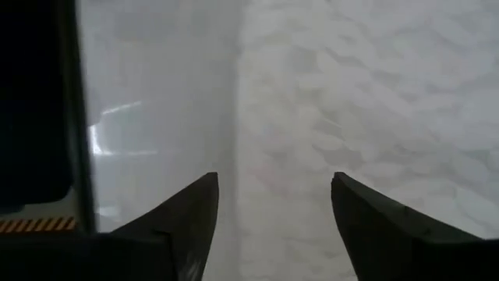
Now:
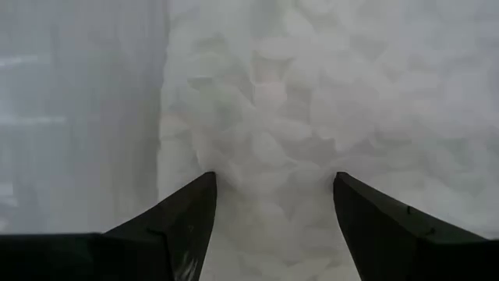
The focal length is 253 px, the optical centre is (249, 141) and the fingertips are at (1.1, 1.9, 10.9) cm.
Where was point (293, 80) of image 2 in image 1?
[326, 104]
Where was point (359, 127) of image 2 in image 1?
[385, 141]
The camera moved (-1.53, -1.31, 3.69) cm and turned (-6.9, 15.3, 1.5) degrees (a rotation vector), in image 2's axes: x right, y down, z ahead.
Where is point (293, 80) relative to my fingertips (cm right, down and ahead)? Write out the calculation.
Match in image 1: (326, 104)
Lens distortion: small
Corrected for the turn = (326, 104) rotated by (6.9, -15.3, -1.5) degrees = (256, 73)
Disparity in x = 256 - 293 = -37 px
Pixels from centre = 256 - 249 = 7 px
Depth = (focal length * move right - pixels from centre * move ahead) / disparity = (253 * (-1.53) - 7 * 3.69) / (-37) = (-387.09 - 25.83) / (-37) = -412.92 / (-37) = 11.2 cm
Right of the camera = (x - centre x) * depth / focal length = (293 - 249) * 11.2 / 253 = 1.9 cm
Down from the camera = (y - centre y) * depth / focal length = (80 - 141) * 11.2 / 253 = -2.7 cm
From the fingertips = (right, down, depth) - fingertips = (1.9, -2.7, 11.2) - (1.1, 1.9, 10.9) = (0.8, -4.6, 0.3) cm
Would the fingertips close on that exact spot? no
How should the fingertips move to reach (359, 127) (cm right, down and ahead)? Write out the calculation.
Match in image 1: (385, 141)
Lens distortion: small
Corrected for the turn = (385, 141) rotated by (6.9, -15.3, -1.5) degrees = (307, 109)
Disparity in x = 307 - 359 = -52 px
Pixels from centre = 307 - 249 = 58 px
Depth = (focal length * move right - pixels from centre * move ahead) / disparity = (253 * (-1.53) - 58 * 3.69) / (-52) = (-387.09 - 214.02) / (-52) = -601.11 / (-52) = 11.6 cm
Right of the camera = (x - centre x) * depth / focal length = (359 - 249) * 11.6 / 253 = 5.0 cm
Down from the camera = (y - centre y) * depth / focal length = (127 - 141) * 11.6 / 253 = -0.6 cm
From the fingertips = (right, down, depth) - fingertips = (5.0, -0.6, 11.6) - (1.1, 1.9, 10.9) = (3.9, -2.5, 0.7) cm
Would the fingertips close on that exact spot? no
